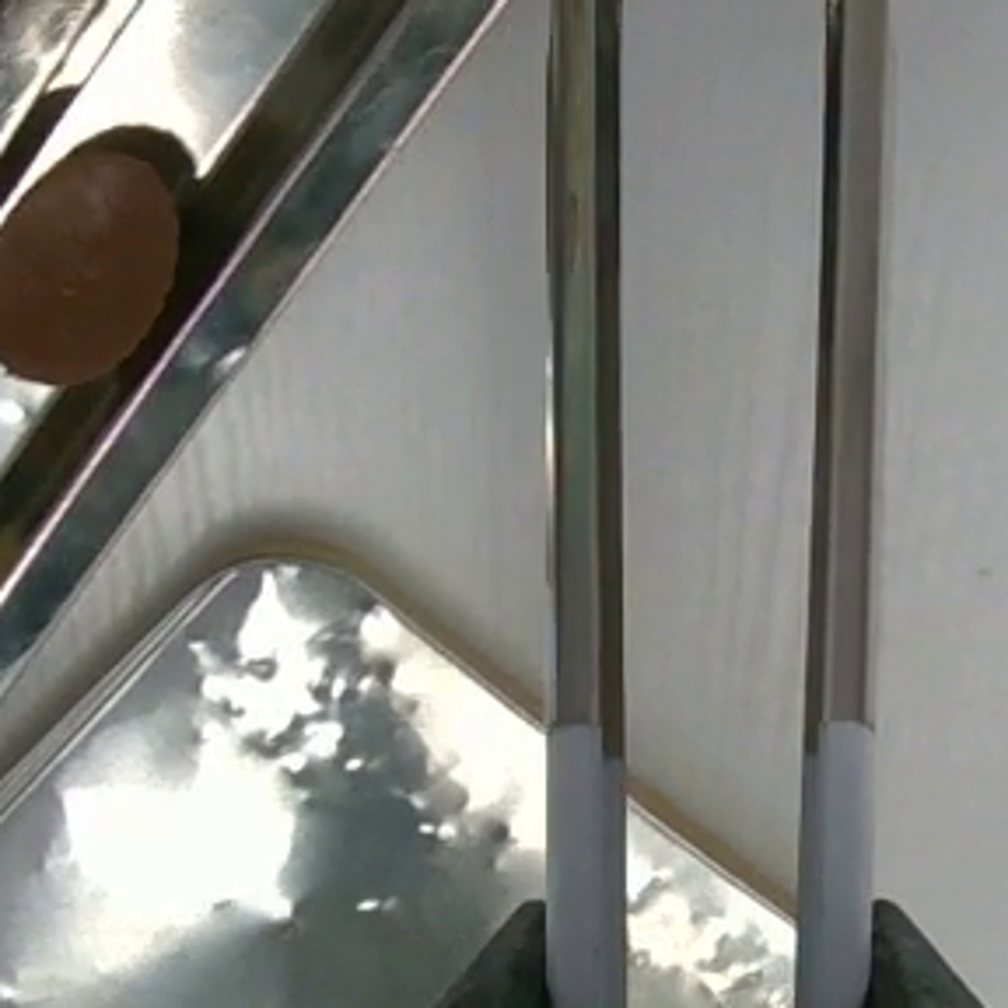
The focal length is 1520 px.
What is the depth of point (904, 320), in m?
0.270
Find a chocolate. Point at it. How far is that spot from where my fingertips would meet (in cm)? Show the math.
Where the fingertips would meet: at (711, 916), depth ≈ 14.9 cm
Chocolate: at (82, 257), depth ≈ 22.1 cm
Ahead = object depth − fingertip depth = 22.1 − 14.9 = 7.2 cm
Right of the fingertips ≈ -9.3 cm
Down from the fingertips ≈ -8.8 cm
Distance = √(ahead² + right² + down²) = √(7.2² + (-9.3)² + (-8.8)²) = 14.7 cm
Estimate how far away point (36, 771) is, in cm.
27.6
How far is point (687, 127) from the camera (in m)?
0.246
